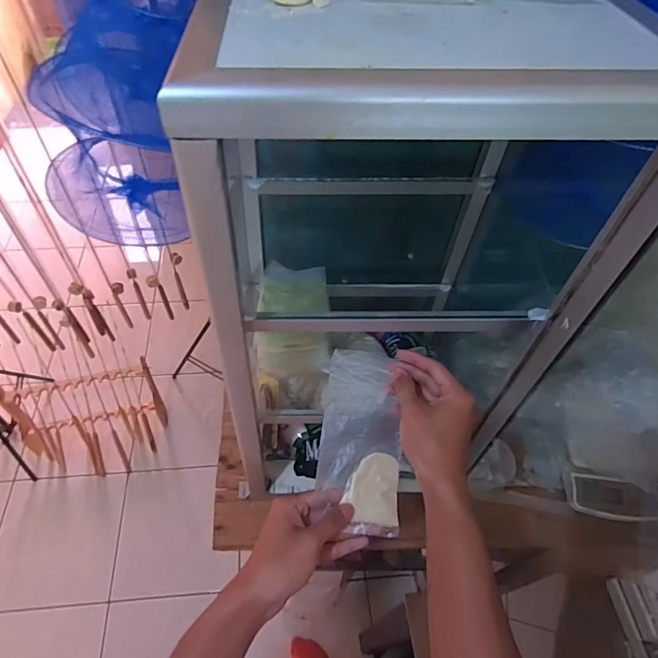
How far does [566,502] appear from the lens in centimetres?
82.0

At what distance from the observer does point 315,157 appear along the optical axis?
703mm

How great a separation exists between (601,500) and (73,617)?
4.698ft

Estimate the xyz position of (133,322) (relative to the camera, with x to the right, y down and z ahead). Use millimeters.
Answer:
(-619, -22, 1380)

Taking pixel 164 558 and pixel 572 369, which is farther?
pixel 164 558

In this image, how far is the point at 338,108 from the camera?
0.26 m

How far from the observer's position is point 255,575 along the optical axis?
43.9cm

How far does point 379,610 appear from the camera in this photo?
1382 mm

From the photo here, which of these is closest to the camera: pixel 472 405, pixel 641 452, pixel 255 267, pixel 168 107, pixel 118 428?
pixel 168 107

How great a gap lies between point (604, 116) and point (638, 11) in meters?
0.16

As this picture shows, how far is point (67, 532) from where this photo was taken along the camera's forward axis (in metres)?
1.44

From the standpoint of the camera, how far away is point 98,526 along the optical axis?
57.43 inches

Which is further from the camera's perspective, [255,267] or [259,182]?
[255,267]

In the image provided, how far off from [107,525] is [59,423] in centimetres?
37.5

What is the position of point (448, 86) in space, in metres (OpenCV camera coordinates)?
(0.071, -0.148, 0.274)

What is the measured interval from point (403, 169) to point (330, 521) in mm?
545

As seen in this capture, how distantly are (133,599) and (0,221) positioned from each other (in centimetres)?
113.6

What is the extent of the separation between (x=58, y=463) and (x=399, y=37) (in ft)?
5.61

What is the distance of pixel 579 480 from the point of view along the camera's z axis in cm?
81.2

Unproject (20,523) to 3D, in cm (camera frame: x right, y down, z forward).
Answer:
(-101.1, 63.2, 142.9)

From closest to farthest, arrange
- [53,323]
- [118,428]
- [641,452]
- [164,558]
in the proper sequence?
[641,452] < [53,323] < [164,558] < [118,428]

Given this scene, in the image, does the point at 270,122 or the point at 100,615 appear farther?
the point at 100,615

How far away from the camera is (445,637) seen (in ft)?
1.39
